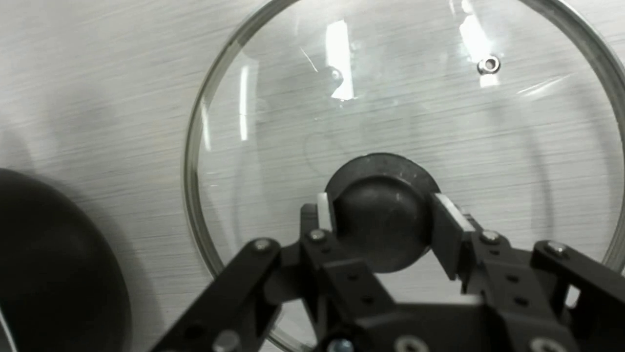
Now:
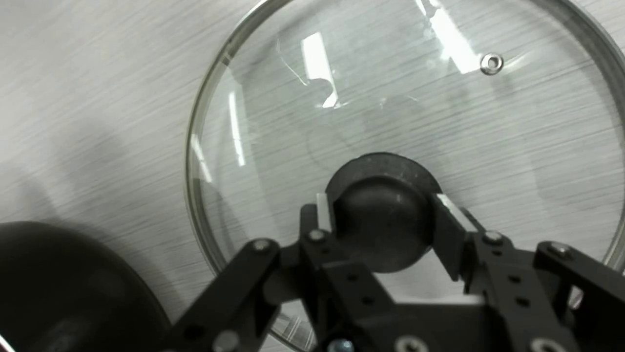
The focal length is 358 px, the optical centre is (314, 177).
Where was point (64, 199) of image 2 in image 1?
[45, 155]
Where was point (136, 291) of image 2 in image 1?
[102, 252]
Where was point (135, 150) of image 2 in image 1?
[128, 123]
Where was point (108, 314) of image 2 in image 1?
[73, 268]
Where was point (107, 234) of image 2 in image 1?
[81, 195]
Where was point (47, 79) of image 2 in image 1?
[54, 40]
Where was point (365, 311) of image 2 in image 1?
on the gripper
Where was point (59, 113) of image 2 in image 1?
[59, 73]
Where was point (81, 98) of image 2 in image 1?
[84, 64]
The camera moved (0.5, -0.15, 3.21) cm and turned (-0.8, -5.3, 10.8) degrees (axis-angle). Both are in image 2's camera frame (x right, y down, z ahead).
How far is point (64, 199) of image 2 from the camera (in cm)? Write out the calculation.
Same point in image 1: (45, 155)
Lens distortion: small
Corrected for the turn = (45, 155) rotated by (0.8, 5.3, -10.8) degrees = (94, 196)
Shift in x = 94 − 64 = 30 px
Pixels from centre = 94 − 314 = -220 px
Depth = (focal length × move right − pixels from centre × move ahead) / shift = (358 × 0.5 − (-220) × 3.21) / 30 = (179 − (-706.2)) / 30 = 885.2 / 30 = 29.5 cm
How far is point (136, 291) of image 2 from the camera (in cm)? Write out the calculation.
Same point in image 1: (102, 252)
Lens distortion: small
Corrected for the turn = (102, 252) rotated by (0.8, 5.3, -10.8) degrees = (161, 277)
Shift in x = 161 − 136 = 25 px
Pixels from centre = 161 − 314 = -153 px
Depth = (focal length × move right − pixels from centre × move ahead) / shift = (358 × 0.5 − (-153) × 3.21) / 25 = (179 − (-491.13)) / 25 = 670.13 / 25 = 26.8 cm
